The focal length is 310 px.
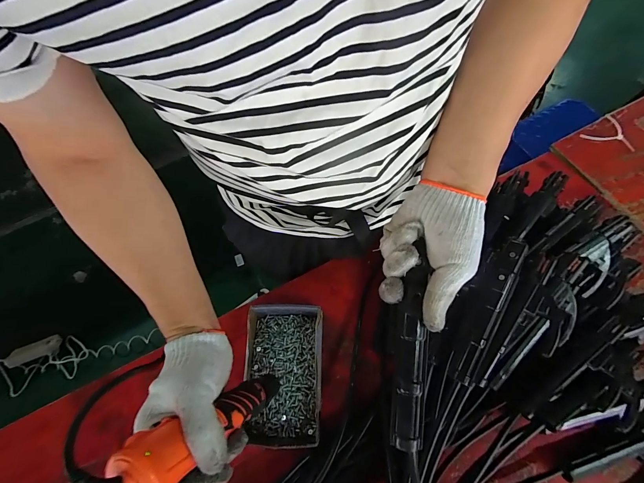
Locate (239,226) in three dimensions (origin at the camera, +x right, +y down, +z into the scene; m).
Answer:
(-0.134, -0.024, 0.508)

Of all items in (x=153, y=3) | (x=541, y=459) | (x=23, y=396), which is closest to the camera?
(x=153, y=3)

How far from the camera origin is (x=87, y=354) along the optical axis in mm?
1244

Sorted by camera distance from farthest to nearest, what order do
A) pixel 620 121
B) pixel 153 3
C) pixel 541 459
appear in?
pixel 620 121 > pixel 541 459 > pixel 153 3

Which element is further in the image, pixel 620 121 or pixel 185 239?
pixel 620 121

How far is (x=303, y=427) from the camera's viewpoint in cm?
47.5

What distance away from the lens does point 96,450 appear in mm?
489

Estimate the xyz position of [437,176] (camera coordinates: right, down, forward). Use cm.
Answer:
(11.8, -6.6, 31.8)

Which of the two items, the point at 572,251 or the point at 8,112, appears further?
the point at 572,251

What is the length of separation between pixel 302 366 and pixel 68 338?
1.269 m

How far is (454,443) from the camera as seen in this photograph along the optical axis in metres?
0.442

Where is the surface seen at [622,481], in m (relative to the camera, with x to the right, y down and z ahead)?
(0.419, 0.334, 0.435)

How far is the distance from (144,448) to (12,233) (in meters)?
1.832

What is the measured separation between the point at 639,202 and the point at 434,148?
1.966 ft

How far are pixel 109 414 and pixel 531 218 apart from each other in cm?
76.6

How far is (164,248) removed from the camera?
339 millimetres

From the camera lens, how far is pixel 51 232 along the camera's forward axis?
1575mm

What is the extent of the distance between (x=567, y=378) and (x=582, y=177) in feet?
1.478

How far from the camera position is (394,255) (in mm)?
306

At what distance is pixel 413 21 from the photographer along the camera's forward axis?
18.6 cm

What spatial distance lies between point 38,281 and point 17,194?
62.8cm

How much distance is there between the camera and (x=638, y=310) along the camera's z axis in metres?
0.511

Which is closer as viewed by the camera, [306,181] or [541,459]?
[306,181]
